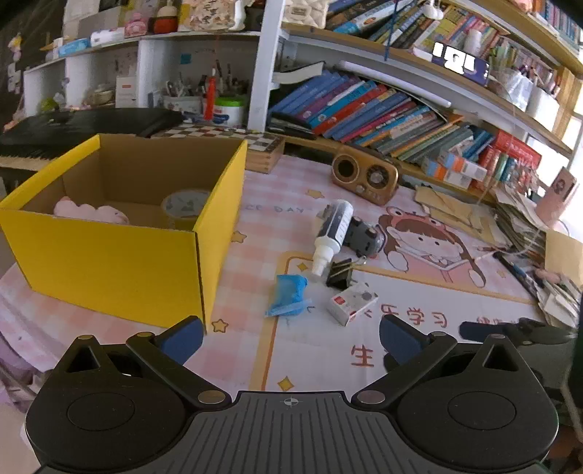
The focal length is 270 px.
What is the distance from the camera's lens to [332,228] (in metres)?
0.333

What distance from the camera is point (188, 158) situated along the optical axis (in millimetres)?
335

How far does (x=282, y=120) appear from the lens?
650 mm

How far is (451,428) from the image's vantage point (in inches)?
1.69

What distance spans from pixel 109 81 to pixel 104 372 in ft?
4.245

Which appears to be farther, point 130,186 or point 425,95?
point 425,95

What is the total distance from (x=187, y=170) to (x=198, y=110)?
546 millimetres

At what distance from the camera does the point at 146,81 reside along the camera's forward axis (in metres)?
0.642

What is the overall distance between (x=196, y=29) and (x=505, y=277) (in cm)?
87.7

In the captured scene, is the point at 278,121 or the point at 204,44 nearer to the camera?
the point at 278,121

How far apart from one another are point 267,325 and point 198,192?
0.689 feet

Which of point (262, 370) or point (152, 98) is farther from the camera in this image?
point (152, 98)

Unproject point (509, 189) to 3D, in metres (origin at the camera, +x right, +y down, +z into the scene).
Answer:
(0.629, -0.184, 0.590)

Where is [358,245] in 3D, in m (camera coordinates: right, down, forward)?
(0.091, -0.009, 0.370)

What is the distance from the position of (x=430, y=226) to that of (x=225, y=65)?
0.787 m

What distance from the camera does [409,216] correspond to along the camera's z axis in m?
0.510

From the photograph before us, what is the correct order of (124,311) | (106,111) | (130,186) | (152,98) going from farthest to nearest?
(152,98) → (106,111) → (130,186) → (124,311)

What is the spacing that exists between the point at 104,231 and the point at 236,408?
16.6cm

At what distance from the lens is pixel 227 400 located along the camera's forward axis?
0.193ft

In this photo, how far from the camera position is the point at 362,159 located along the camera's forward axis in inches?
19.33

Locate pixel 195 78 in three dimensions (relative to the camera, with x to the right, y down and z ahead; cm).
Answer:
(-34.1, -61.1, 77.5)

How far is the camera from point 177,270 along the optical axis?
18.2 centimetres

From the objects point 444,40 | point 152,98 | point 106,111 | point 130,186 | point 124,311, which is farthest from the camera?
point 152,98
